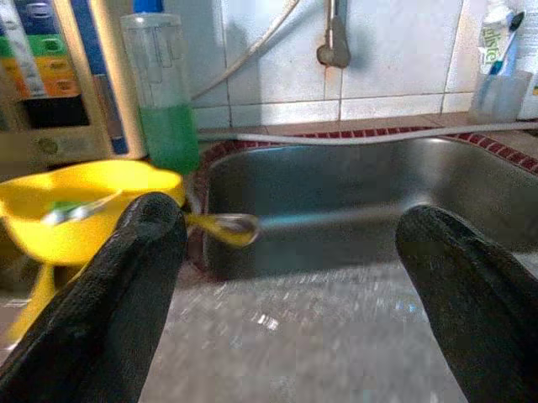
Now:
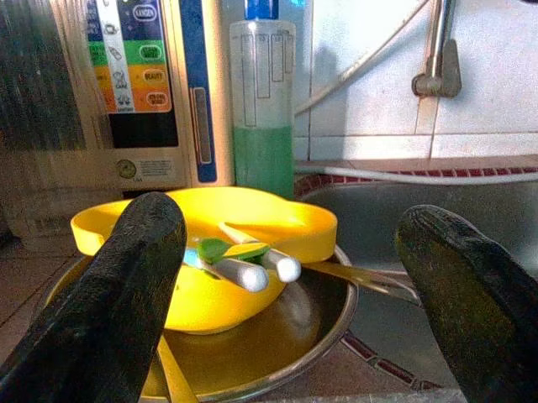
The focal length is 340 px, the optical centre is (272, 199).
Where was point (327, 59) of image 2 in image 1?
[237, 33]
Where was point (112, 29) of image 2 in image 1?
[13, 25]
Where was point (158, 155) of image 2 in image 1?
[74, 133]
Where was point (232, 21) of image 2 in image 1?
[122, 14]
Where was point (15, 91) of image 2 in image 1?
out of view
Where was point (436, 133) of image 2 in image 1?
[343, 98]
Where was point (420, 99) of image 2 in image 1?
[326, 68]
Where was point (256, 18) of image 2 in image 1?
[143, 12]
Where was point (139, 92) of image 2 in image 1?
[49, 80]
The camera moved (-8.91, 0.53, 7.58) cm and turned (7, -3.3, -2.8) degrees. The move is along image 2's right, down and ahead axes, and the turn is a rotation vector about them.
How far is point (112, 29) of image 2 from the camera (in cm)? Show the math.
Match in image 1: (13, 25)
Lens distortion: small
With the camera's turn undone = (13, 25) rotated by (-7, 3.3, 2.8) degrees = (62, 69)
Disparity in x = 62 - 112 = -50 px
Pixels from centre = 62 - 272 = -210 px
Depth = (focal length * move right - pixels from centre * move ahead) / disparity = (340 * (-8.91) - (-210) * 7.58) / (-50) = (-3029.4 - (-1591.8)) / (-50) = -1437.6 / (-50) = 28.8 cm
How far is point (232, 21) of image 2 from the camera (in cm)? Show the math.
Match in image 1: (122, 14)
Lens distortion: small
With the camera's turn undone = (122, 14) rotated by (-7, 3.3, 2.8) degrees = (160, 62)
Disparity in x = 160 - 232 = -72 px
Pixels from centre = 160 - 272 = -112 px
Depth = (focal length * move right - pixels from centre * move ahead) / disparity = (340 * (-8.91) - (-112) * 7.58) / (-72) = (-3029.4 - (-848.96)) / (-72) = -2180.44 / (-72) = 30.3 cm
